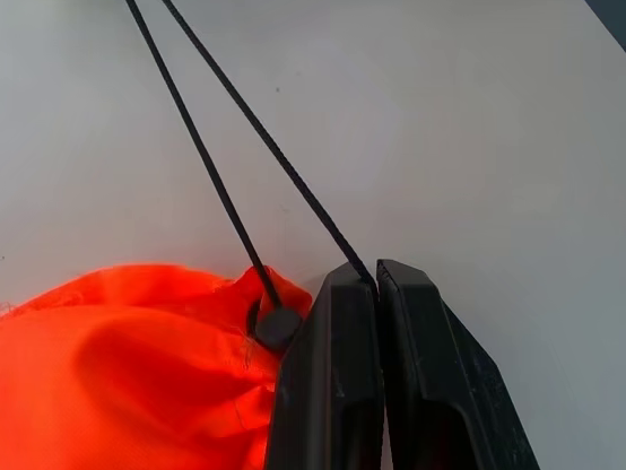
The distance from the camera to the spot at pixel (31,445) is 75 mm.
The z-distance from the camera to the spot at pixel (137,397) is 81 mm.
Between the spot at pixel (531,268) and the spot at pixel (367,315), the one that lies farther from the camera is the spot at pixel (531,268).
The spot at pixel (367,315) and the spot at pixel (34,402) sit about 60 mm from each other.
